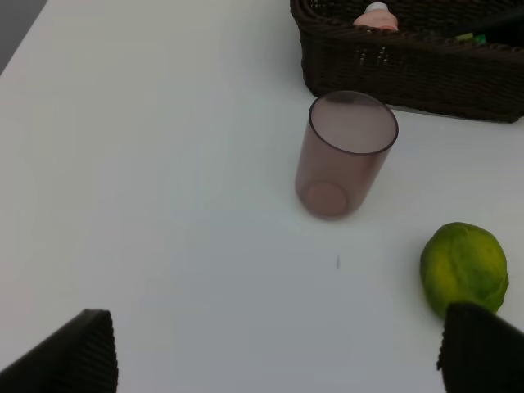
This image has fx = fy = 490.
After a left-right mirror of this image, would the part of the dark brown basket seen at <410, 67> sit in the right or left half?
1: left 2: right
1
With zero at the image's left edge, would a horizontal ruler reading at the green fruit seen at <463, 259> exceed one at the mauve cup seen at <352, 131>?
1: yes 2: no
1
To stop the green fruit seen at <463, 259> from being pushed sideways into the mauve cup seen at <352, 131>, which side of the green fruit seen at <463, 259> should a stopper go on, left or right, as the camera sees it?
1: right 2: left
2
